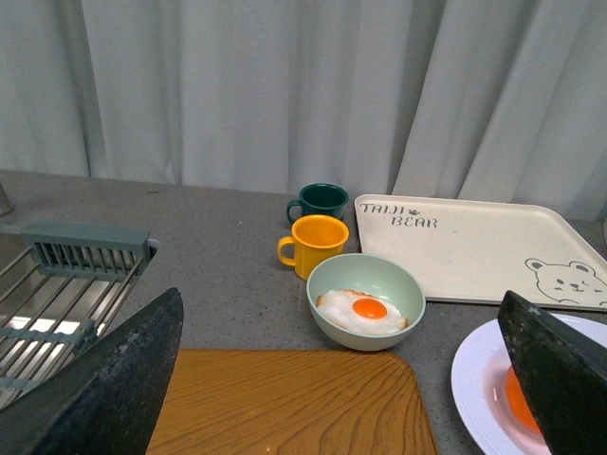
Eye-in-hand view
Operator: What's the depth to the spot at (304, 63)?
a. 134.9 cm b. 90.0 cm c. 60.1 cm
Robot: c
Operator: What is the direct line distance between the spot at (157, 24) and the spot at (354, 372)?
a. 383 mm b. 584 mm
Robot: b
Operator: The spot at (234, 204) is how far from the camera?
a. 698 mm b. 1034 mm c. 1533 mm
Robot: a
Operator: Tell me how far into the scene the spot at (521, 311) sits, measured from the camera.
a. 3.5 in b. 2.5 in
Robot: a
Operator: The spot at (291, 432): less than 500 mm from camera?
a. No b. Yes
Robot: b
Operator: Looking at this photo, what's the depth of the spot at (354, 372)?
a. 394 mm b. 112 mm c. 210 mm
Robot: a
